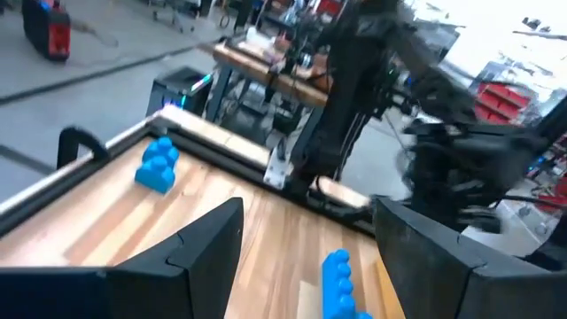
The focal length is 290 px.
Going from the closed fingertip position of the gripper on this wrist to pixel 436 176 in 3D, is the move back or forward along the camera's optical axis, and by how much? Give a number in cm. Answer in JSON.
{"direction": "forward", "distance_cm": 31.2}

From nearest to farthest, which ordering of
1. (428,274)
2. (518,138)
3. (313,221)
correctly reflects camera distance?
(428,274)
(518,138)
(313,221)

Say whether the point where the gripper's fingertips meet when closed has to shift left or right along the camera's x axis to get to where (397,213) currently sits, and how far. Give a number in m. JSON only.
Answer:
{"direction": "right", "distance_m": 0.025}

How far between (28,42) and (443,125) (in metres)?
3.32

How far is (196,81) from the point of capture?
1868 mm

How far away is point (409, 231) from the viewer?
80mm

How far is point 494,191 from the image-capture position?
39.4 cm

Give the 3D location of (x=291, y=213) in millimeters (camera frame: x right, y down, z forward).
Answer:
(15, 116, 650)

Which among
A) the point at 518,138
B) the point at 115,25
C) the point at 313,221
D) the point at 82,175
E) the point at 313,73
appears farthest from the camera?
the point at 115,25

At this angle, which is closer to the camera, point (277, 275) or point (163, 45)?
point (277, 275)

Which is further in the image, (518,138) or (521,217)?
(521,217)

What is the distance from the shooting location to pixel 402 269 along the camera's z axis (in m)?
0.09

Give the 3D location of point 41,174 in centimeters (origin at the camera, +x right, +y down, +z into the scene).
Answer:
(-127.7, 6.4, 148.3)

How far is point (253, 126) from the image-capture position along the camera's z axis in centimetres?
255.2

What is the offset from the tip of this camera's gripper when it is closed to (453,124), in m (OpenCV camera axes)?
(0.229, -0.072, 0.297)

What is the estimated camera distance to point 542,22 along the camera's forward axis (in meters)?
4.10

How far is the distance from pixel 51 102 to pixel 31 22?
0.88 m

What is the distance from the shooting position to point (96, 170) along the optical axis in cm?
50.6

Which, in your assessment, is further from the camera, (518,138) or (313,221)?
(313,221)

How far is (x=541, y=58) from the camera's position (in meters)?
4.26

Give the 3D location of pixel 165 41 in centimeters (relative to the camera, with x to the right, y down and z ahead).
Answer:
(-168.3, -169.0, 399.1)

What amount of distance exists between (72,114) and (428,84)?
2281mm

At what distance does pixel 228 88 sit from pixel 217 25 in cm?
446.9

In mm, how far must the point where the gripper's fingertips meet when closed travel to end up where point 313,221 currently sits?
559

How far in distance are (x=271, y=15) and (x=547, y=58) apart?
14.079 ft

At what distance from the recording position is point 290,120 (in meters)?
2.75

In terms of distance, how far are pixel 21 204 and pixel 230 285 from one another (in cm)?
46.0
